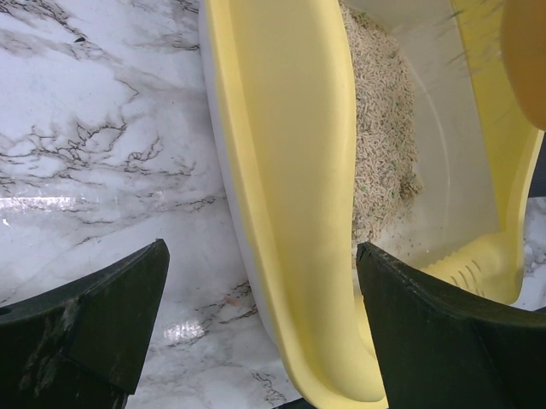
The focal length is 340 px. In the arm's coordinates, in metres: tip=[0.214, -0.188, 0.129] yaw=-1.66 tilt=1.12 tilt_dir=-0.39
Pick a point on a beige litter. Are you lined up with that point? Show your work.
Beige litter: pixel (386, 181)
Going straight down, the gripper lands at: (183, 255)
Gap right in the image: about 0.201 m
Gap up in the image: about 0.079 m
Image right, in the arm's axes = (cos(yaw), sin(yaw)) = (cos(-1.66), sin(-1.66)) = (-0.089, -0.996)
Image up, in the arm's axes = (-sin(yaw), cos(yaw)) = (0.996, -0.089)
Move = gap right * image right + gap up * image up = 0.201 * (-0.089, -0.996) + 0.079 * (0.996, -0.089) = (0.061, -0.207) m
Target = tip + move = (0.214, -0.188) + (0.061, -0.207) = (0.275, -0.395) m
Distance to move = sqrt(0.061^2 + (-0.207)^2) = 0.216 m
Lined up (within 0.02 m)? 0.216 >= 0.02, so no
